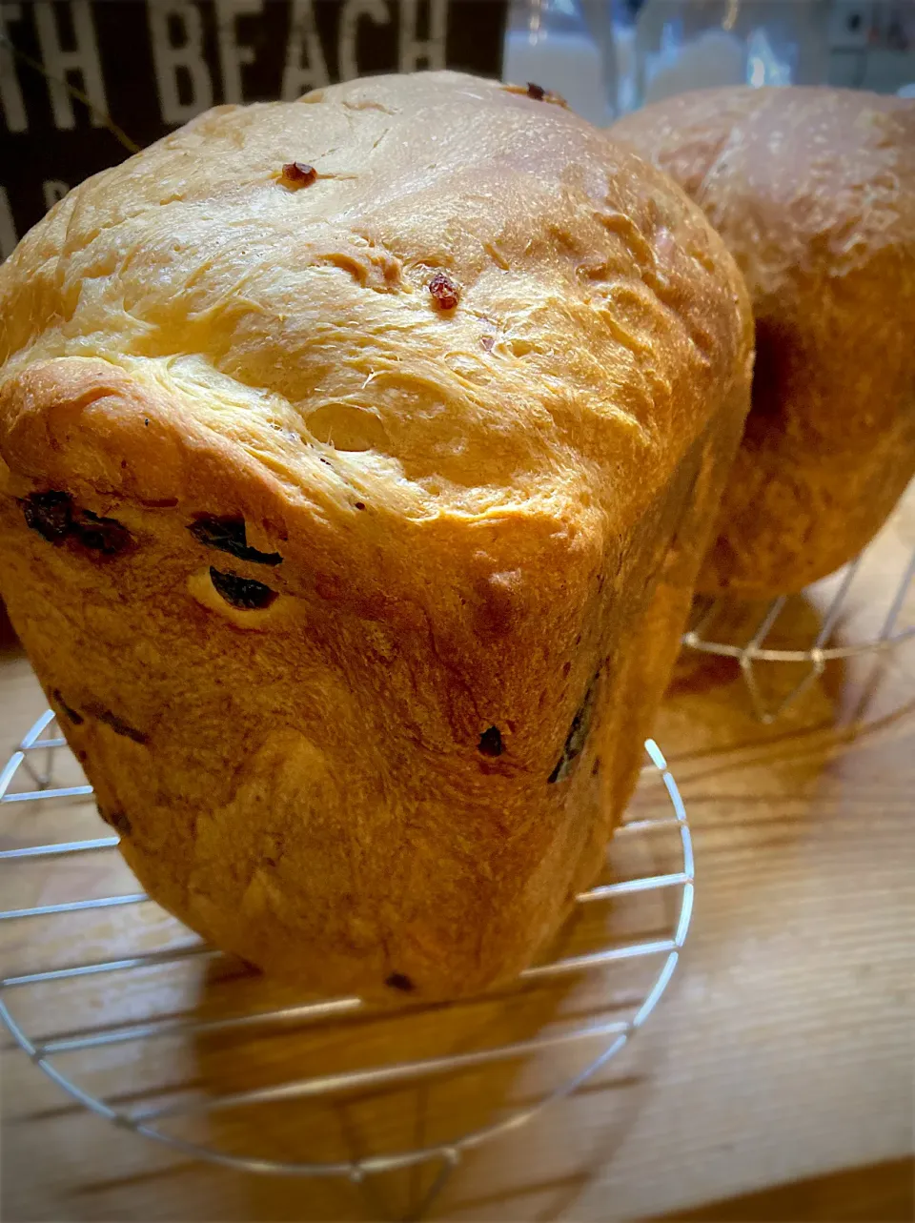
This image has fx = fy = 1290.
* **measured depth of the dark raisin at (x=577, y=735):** 8.6 in.
